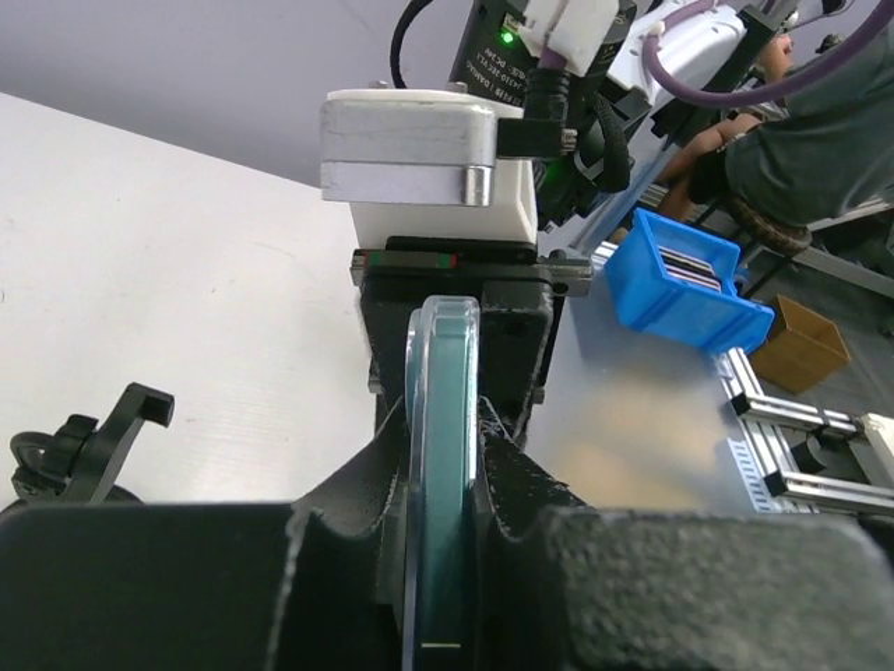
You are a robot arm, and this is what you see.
Depth comparison of the white table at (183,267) and the bin: the farther is the bin.
Seen from the camera, the small black clamp-topped phone stand lies at a depth of 23.9 cm.
In the real world, the longest dimension of the bin is about 26.2 cm.
